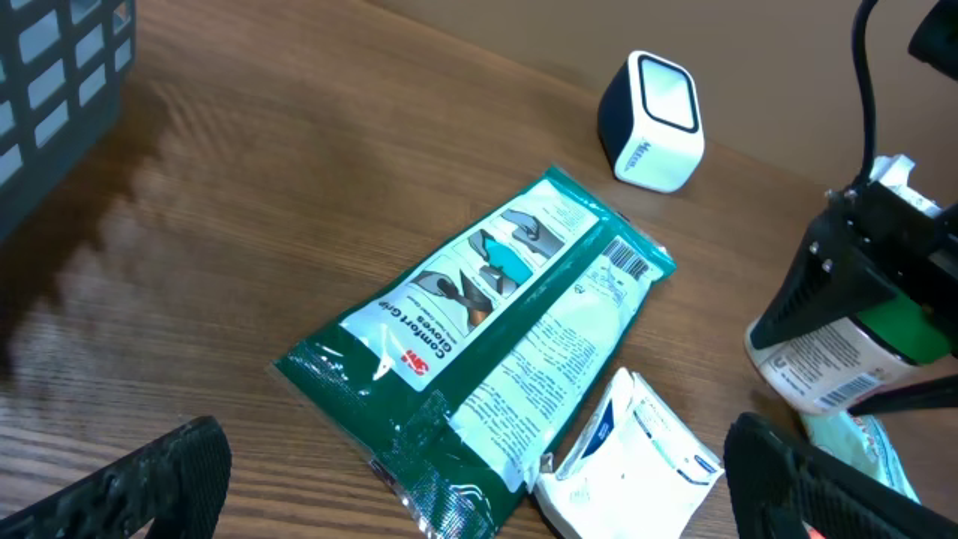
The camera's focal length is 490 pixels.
In order to align with the packet at (451, 369), should the arm translate left or right?
left
Is the separation between the green round lid and the tool tip below 10 cm?
No
How far must the end effector move forward until its tips are level with the packet at (451, 369)? Measure in cm. Number only.
15.0
